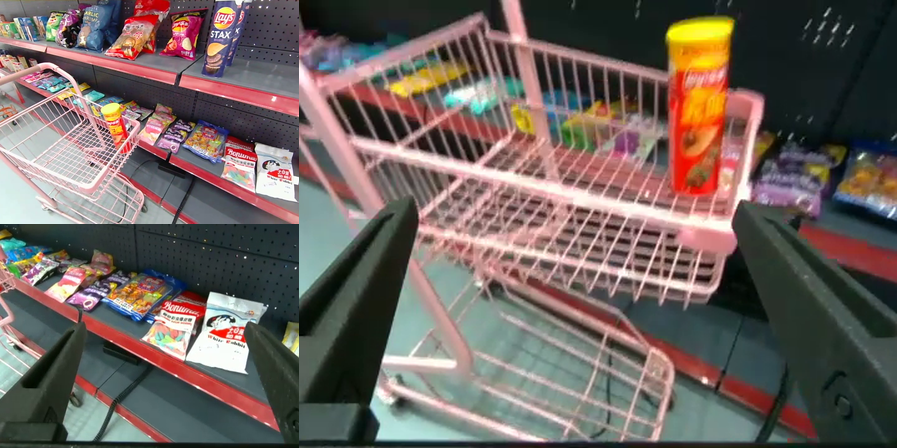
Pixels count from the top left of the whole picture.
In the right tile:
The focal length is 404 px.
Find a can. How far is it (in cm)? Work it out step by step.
Location: (699, 106)
Opposite edges: (670, 103), (725, 108)
Apparent size = sqrt((725 - 670)^2 + (108 - 103)^2) = 55 px
True size ≈ 6.5 cm
Depth = focal length * true size / apparent size = 404 * 6.5 / 55 = 47.7 cm
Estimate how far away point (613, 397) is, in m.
0.955
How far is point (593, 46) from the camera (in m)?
0.986
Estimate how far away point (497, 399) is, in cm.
96.3
